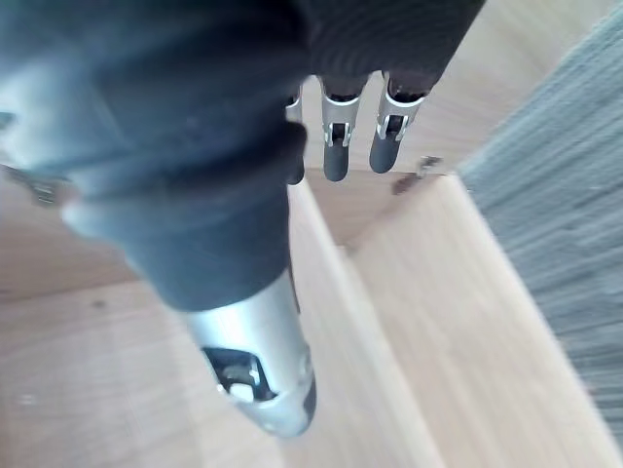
(1) Tell me the distance from the camera to the spot at <602, 86>. Use inches. Number only.
Solution: 18
(2) In this picture, how far from the camera is the spot at <462, 51>? Use inches. Number only.
Solution: 14
(3) The spot at <602, 86> from the spot at <462, 51>, distance? Use inches. Number only.
Solution: 12
(4) Is the camera more than 2.5 in away from the spot at <23, 31>? (yes/no)
Solution: No
